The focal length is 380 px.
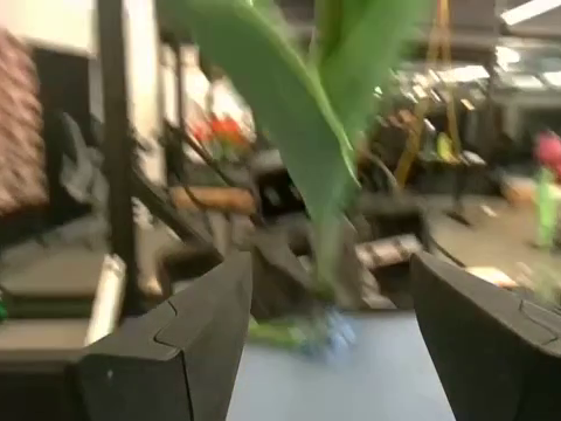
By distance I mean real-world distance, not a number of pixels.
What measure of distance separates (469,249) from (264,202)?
12.176 feet

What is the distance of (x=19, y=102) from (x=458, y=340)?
3972 millimetres

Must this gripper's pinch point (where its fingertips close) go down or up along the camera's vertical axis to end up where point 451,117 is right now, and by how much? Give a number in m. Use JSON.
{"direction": "up", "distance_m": 1.104}

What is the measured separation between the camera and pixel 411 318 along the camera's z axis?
25.50 inches

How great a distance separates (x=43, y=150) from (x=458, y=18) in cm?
428.4

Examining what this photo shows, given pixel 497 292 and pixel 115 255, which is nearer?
pixel 497 292

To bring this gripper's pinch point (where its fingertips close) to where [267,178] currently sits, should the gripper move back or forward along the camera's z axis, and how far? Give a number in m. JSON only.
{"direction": "forward", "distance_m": 0.166}

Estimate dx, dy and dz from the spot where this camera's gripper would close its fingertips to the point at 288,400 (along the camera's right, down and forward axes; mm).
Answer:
(-8, 210, 346)

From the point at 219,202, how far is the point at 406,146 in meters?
3.18

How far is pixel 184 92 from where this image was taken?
296.0 cm

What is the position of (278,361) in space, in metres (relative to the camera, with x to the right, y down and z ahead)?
(-0.002, 0.210, 0.529)

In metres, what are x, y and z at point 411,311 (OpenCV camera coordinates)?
(0.237, 0.182, 0.670)

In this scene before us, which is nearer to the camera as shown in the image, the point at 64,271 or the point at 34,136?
the point at 64,271

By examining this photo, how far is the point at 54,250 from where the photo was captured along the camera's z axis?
3.48 m

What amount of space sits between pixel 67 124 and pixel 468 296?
3.94m

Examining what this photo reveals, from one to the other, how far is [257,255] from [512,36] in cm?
501.8

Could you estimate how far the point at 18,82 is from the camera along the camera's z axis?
3.23m

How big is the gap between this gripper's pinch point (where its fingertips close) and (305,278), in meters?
0.09

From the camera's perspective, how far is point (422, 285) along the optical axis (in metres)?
0.10

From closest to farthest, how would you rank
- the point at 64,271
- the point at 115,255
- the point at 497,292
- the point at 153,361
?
the point at 153,361
the point at 497,292
the point at 115,255
the point at 64,271

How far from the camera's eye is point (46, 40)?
3.26 meters

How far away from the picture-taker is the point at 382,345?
0.57 meters

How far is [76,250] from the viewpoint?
11.447ft

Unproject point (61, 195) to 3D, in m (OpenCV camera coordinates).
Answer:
(-1.970, -0.133, 3.521)

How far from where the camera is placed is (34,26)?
10.510 feet

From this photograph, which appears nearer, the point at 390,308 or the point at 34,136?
the point at 390,308

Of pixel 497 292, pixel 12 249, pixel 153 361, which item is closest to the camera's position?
pixel 153 361
